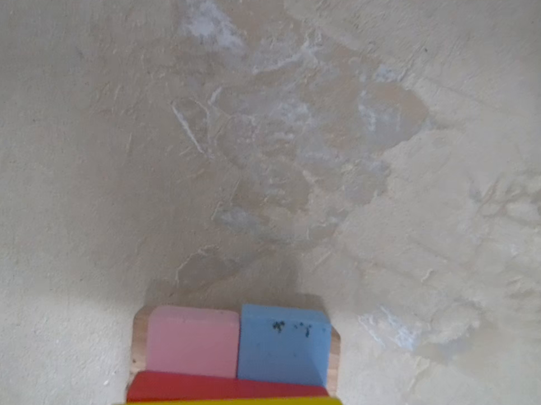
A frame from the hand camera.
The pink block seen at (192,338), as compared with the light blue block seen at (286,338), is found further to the left in the image.
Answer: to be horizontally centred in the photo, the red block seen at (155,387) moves right.
